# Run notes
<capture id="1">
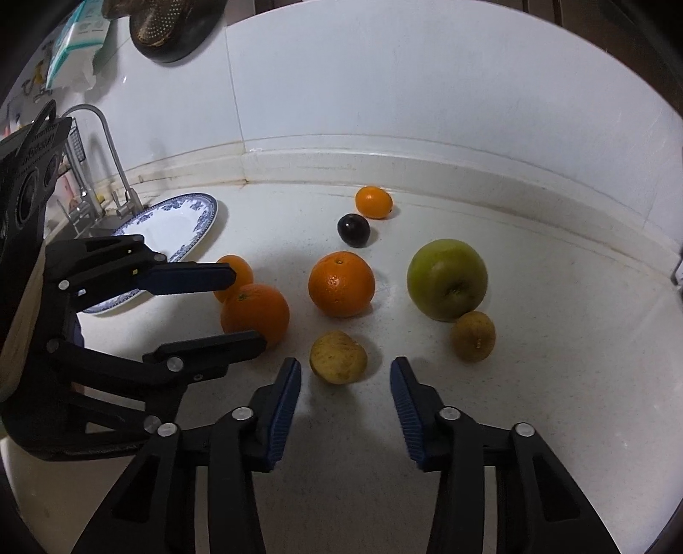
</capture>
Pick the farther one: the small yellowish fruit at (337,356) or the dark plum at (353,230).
the dark plum
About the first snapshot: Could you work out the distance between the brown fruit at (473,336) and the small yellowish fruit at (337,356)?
71 millimeters
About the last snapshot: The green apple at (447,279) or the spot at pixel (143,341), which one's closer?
the green apple at (447,279)
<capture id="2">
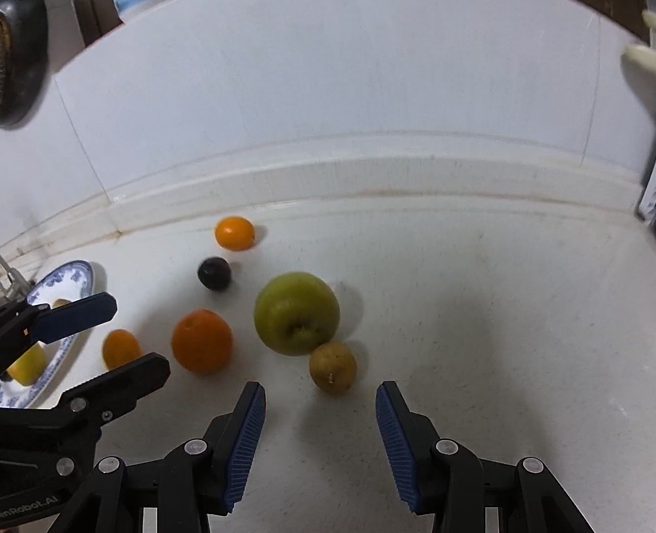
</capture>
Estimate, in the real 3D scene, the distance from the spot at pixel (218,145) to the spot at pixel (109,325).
205 millimeters
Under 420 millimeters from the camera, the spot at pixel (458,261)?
yes
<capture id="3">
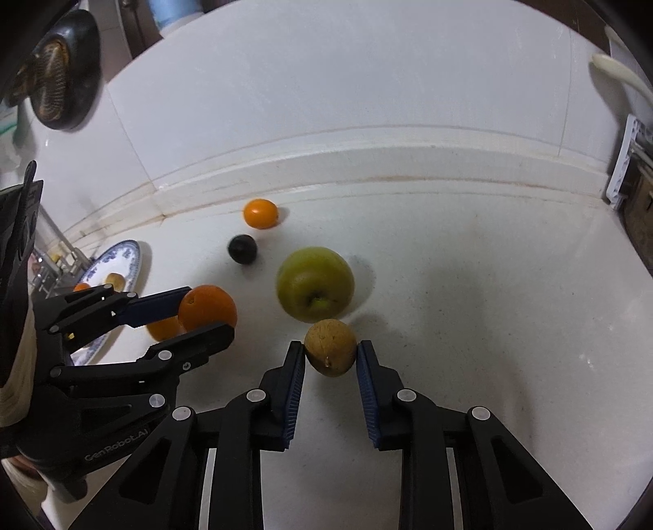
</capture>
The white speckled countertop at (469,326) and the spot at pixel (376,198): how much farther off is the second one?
101 millimeters
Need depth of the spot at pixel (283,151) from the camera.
258 millimeters
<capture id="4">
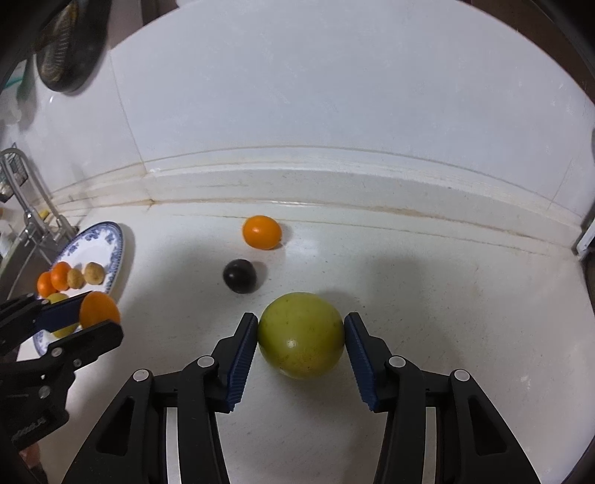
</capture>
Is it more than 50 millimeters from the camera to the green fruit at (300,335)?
yes
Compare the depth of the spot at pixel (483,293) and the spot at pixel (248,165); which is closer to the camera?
the spot at pixel (483,293)
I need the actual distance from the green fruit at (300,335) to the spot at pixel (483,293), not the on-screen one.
182 millimeters
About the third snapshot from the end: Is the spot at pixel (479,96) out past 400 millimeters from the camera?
no
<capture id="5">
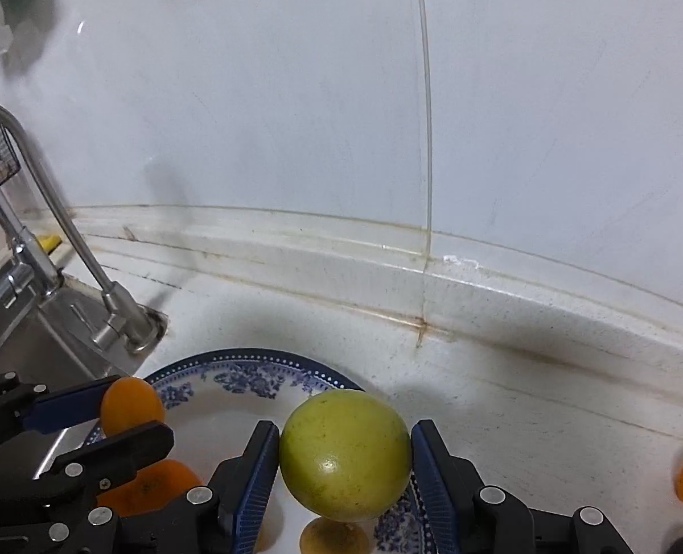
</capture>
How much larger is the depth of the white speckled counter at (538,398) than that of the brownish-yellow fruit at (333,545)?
60 millimeters
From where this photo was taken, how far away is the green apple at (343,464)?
95 millimeters
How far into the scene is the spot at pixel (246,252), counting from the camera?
258 millimeters
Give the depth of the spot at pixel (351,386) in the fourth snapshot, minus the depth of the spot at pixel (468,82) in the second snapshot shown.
-92 millimeters
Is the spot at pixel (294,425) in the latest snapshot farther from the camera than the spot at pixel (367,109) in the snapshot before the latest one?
no
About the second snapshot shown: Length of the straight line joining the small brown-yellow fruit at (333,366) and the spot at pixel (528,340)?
131 millimeters
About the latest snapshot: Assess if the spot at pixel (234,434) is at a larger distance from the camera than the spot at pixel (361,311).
no
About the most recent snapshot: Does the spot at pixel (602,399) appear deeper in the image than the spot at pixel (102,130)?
no
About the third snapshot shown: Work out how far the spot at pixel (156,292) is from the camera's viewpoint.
220 millimeters
